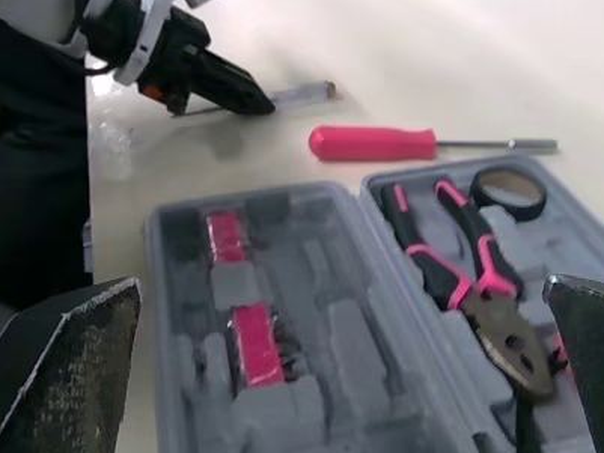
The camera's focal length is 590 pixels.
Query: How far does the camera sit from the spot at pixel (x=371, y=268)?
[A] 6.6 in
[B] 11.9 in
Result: [B] 11.9 in
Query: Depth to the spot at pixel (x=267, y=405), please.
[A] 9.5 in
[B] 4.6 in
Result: [A] 9.5 in
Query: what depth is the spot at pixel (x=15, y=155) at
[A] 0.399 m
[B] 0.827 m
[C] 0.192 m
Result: [B] 0.827 m
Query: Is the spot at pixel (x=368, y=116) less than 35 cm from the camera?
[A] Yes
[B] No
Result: [B] No
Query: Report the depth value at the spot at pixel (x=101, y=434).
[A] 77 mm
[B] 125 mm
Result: [A] 77 mm
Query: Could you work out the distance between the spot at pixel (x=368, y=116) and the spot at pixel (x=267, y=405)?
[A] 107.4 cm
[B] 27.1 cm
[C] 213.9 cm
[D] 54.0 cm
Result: [B] 27.1 cm
